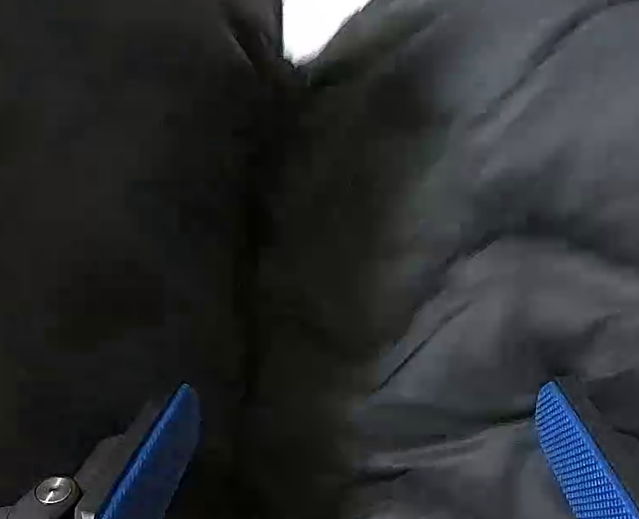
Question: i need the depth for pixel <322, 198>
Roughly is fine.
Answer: 21 centimetres.

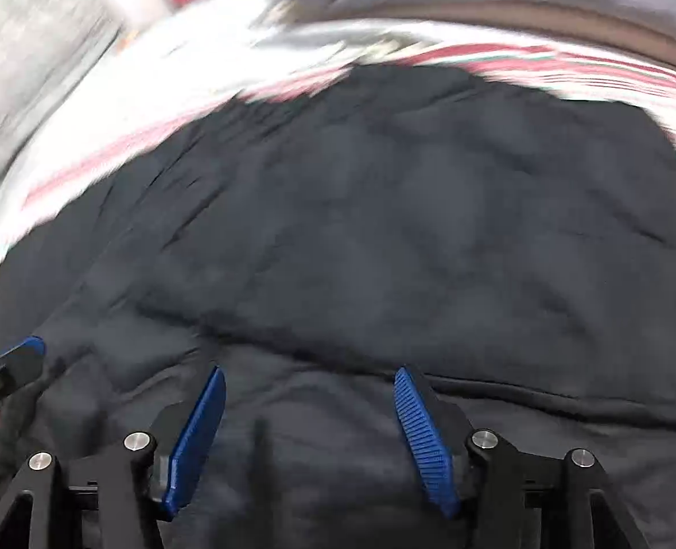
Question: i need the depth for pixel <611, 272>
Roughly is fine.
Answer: 12 centimetres.

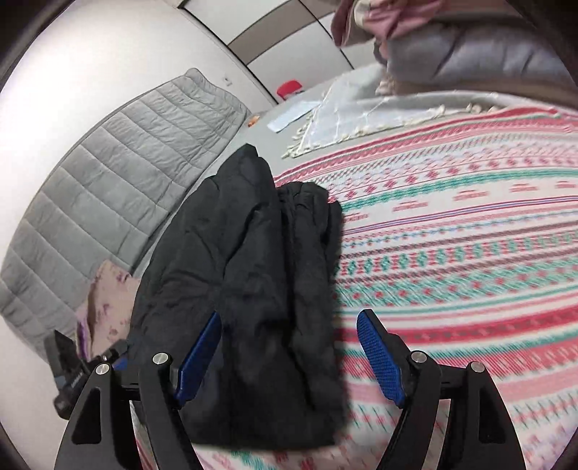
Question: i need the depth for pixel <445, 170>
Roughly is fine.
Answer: 21 centimetres.

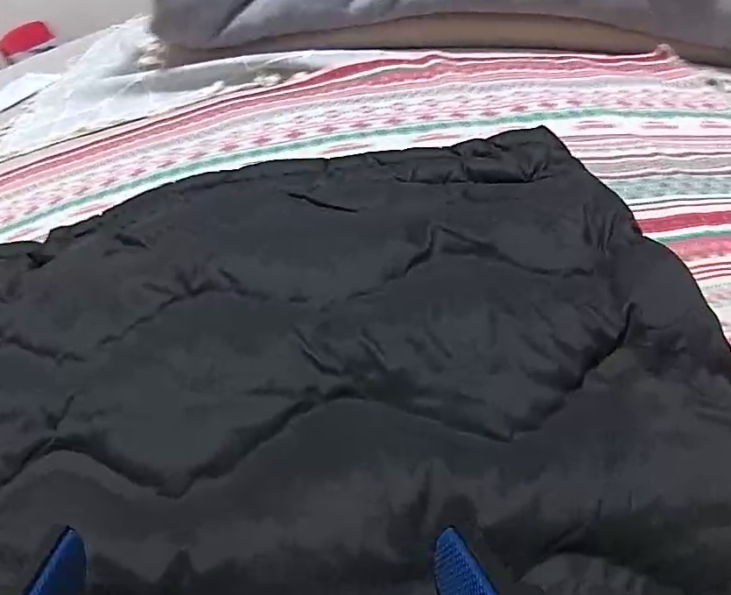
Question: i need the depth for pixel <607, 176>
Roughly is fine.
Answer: 38 centimetres.

